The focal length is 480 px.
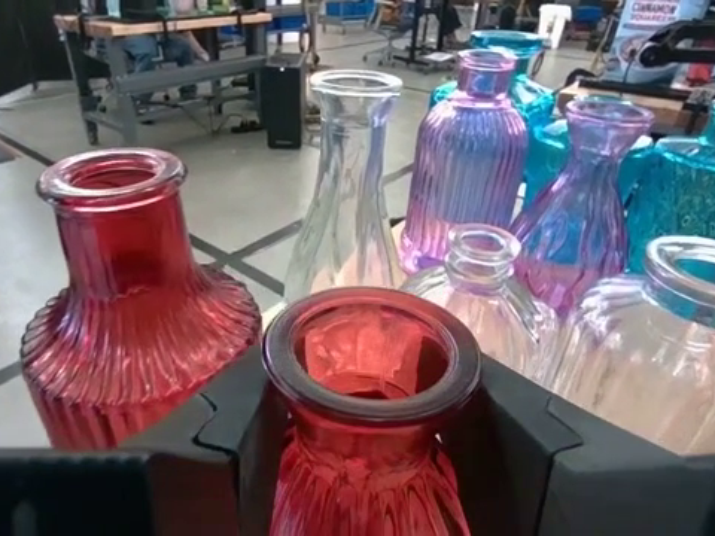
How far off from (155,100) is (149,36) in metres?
0.442

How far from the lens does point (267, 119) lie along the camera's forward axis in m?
3.351

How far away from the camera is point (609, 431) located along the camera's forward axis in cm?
6.6

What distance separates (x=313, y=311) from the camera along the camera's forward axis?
93mm

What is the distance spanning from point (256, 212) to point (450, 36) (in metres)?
4.512

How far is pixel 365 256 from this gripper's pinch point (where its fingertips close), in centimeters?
10.6

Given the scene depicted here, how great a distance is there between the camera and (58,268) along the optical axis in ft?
6.616

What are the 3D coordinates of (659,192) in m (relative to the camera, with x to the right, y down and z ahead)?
(0.172, -0.043, 0.287)

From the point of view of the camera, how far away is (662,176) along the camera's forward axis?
0.928 feet

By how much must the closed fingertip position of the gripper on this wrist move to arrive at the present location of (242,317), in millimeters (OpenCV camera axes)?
(-31, -7, 10)

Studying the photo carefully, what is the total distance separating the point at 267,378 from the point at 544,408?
0.043 metres

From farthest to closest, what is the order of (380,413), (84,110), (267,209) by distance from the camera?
(84,110), (267,209), (380,413)

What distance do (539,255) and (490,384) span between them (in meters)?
0.194

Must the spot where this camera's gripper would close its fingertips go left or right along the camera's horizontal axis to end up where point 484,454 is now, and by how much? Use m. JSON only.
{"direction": "right", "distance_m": 0.018}

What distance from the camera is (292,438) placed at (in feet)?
0.271

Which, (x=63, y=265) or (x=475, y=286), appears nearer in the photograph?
(x=475, y=286)

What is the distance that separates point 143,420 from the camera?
9.9 centimetres

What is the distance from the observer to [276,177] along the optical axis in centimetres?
299.5

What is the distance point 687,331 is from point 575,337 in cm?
3.0

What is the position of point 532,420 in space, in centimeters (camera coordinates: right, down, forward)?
(2.4, 2.1, 6.8)

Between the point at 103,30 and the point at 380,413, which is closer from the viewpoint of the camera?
the point at 380,413

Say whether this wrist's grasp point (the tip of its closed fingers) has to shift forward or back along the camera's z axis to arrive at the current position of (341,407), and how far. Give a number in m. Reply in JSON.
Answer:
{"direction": "back", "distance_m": 0.038}

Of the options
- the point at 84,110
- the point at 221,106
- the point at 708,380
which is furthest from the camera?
the point at 221,106

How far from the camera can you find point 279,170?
121.72 inches

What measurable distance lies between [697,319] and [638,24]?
177.3cm

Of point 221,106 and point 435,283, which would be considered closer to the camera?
point 435,283

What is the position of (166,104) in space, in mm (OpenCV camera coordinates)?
(-1345, -1145, 3298)
